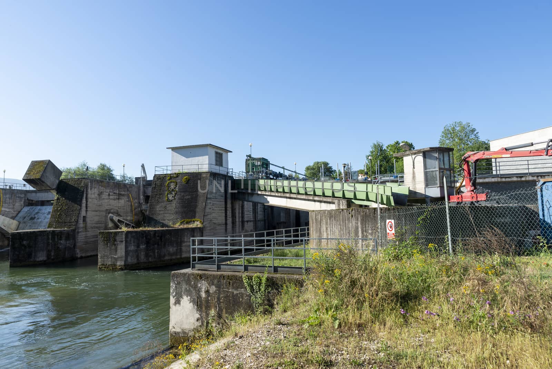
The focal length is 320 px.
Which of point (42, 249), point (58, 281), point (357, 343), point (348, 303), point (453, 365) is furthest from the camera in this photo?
point (42, 249)

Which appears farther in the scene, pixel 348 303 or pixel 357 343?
pixel 348 303

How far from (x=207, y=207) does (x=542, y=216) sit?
75.6ft

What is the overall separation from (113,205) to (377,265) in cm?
3210

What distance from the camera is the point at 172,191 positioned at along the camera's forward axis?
98.1ft

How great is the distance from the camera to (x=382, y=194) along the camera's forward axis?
1772 centimetres

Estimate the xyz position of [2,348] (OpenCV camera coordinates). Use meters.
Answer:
(-9.04, 5.41, 10.69)

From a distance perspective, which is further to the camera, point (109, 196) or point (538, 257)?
point (109, 196)

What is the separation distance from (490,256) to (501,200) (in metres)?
18.1

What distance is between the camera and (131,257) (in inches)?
925

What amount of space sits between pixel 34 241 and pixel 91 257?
16.0 feet

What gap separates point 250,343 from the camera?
5.96 metres

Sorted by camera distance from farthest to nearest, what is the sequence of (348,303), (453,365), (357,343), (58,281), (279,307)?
(58,281)
(279,307)
(348,303)
(357,343)
(453,365)

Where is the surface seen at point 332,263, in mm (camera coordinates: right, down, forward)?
(1221, 1714, 7004)

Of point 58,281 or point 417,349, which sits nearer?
point 417,349

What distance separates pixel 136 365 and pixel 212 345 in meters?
3.20

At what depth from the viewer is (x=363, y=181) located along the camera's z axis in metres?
33.8

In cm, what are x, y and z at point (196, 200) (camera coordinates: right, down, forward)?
(-711, 140, 2894)

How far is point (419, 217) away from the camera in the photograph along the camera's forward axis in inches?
456

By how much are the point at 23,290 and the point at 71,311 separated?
6.75 meters

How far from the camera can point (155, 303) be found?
1491cm

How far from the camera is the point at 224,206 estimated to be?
30.9m

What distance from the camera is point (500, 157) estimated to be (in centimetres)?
1753
